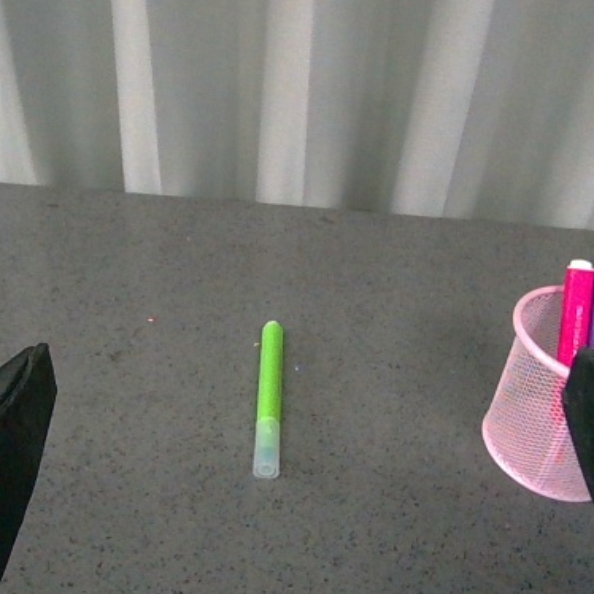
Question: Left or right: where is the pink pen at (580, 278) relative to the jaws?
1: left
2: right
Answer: 2

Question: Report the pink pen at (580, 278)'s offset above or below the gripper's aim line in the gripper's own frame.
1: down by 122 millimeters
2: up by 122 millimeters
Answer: 1

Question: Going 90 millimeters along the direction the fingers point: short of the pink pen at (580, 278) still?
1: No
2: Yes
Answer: 2

